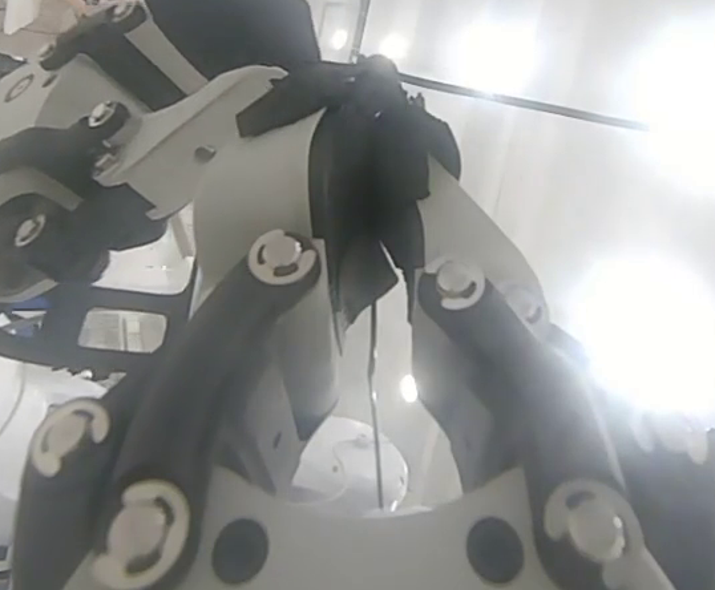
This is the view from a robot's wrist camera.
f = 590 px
nearer item, the point at 492,180 vs the point at 638,215: The point at 638,215
depth of the point at 650,64: 5.59 m
the point at 635,299 range from camera: 5.94 m
range to the point at 468,130: 7.52 m
